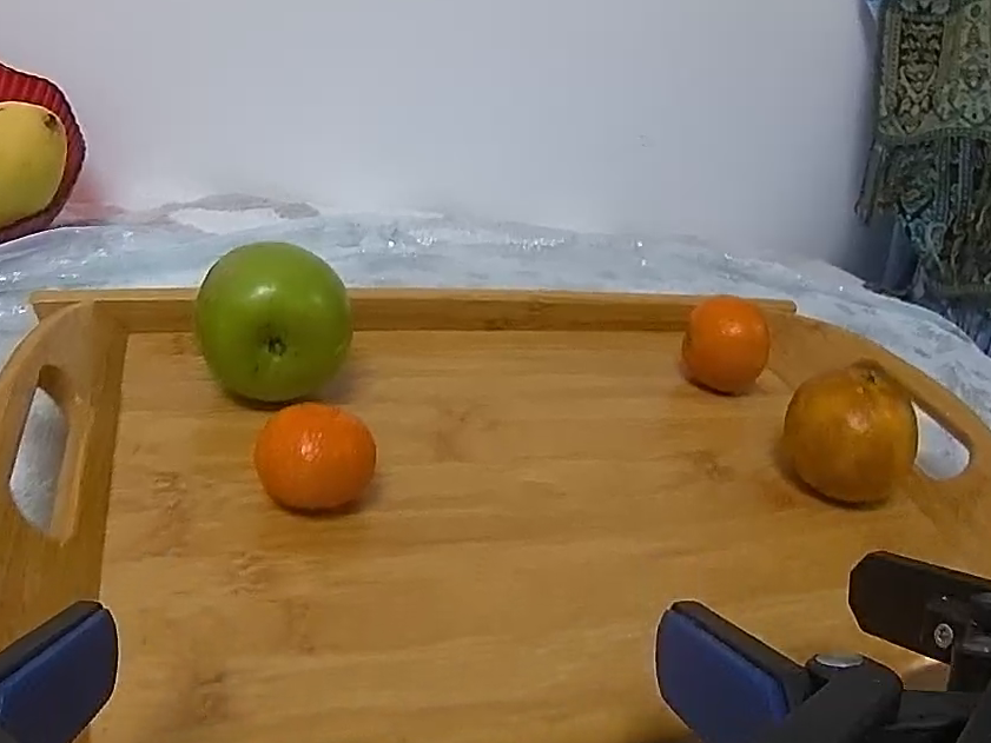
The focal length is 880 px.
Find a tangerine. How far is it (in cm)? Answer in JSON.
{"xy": [315, 453], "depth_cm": 25.6}
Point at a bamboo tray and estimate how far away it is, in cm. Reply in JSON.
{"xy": [440, 650], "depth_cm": 22.4}
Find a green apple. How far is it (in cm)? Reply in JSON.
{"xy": [269, 304], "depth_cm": 30.2}
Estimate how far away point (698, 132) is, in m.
0.730
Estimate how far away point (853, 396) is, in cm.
28.5
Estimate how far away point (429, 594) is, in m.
0.245
